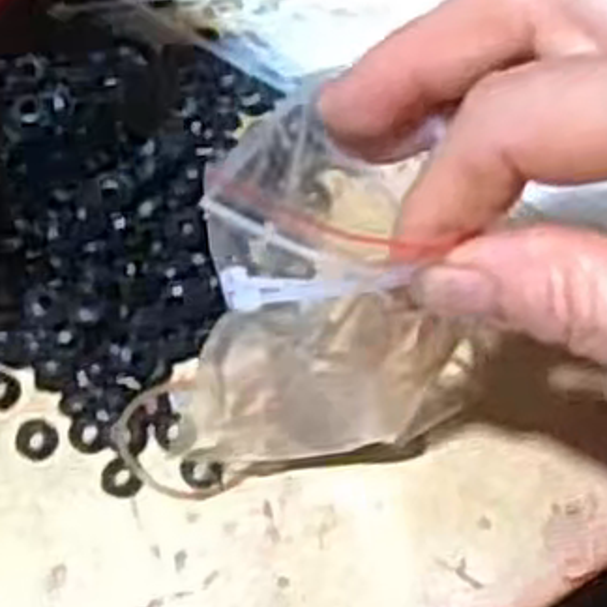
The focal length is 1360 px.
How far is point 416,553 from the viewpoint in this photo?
328 mm

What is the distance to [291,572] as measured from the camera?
13.01 inches

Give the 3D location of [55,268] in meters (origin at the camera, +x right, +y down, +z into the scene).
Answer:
(-0.061, -0.009, 0.342)

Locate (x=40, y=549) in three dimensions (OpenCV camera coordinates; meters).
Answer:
(-0.064, 0.060, 0.338)

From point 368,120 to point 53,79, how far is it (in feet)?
0.458

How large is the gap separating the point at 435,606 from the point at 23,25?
7.64 inches

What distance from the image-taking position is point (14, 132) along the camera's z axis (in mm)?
358

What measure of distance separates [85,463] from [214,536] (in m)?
0.038

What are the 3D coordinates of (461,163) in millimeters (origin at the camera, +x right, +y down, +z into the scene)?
(26, -23, 224)

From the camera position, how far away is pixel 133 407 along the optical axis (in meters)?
0.344

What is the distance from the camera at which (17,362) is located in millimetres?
348

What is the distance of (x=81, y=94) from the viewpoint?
0.366 meters

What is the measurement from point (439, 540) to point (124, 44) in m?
0.161

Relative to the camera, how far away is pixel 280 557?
33.2 cm

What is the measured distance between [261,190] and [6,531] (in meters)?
0.122

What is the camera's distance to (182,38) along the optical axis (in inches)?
14.85

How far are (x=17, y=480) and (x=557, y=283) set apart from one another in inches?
6.65

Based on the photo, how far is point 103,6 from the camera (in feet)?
1.258
